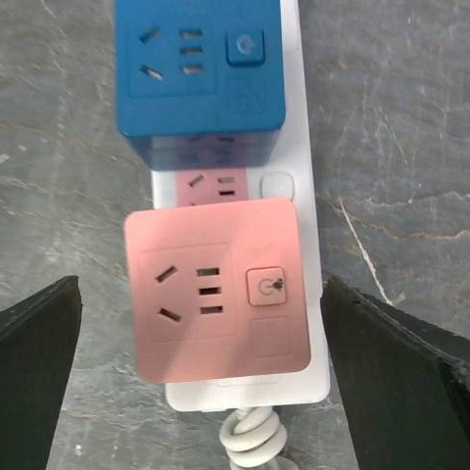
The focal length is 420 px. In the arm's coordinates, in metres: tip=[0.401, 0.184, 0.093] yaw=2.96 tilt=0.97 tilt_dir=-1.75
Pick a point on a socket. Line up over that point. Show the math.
Socket: pixel (214, 263)
Where the gripper would land: (200, 284)
Gap right in the picture ≈ 0.005 m
Gap up in the picture ≈ 0.007 m
Picture right, in the arm's axes = (cos(yaw), sin(yaw)) = (cos(2.96), sin(2.96)) = (-0.984, 0.181)
Picture up, in the arm's axes = (-sin(yaw), cos(yaw)) = (-0.181, -0.984)
Move = gap right × picture right + gap up × picture up = 0.005 × (-0.984, 0.181) + 0.007 × (-0.181, -0.984) = (-0.006, -0.006) m
Goal = tip + move = (0.401, 0.184) + (-0.006, -0.006) = (0.395, 0.178) m
Length of the move = √((-0.006)² + (-0.006)²) = 0.008 m
Already lined up (within 0.02 m)? 0.008 < 0.02, so yes
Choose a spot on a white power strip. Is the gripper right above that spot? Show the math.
White power strip: pixel (284, 178)
Where the gripper would land: (200, 284)
Gap right in the picture ≈ 0.040 m
Gap up in the picture ≈ 0.049 m
Picture right, in the arm's axes = (cos(yaw), sin(yaw)) = (cos(2.96), sin(2.96)) = (-0.984, 0.181)
Picture up, in the arm's axes = (-sin(yaw), cos(yaw)) = (-0.181, -0.984)
Move = gap right × picture right + gap up × picture up = 0.040 × (-0.984, 0.181) + 0.049 × (-0.181, -0.984) = (-0.048, -0.041) m
Goal = tip + move = (0.401, 0.184) + (-0.048, -0.041) = (0.353, 0.143) m
Length of the move = √((-0.048)² + (-0.041)²) = 0.063 m
Lined up (within 0.02 m)? 0.063 ≥ 0.02, so no
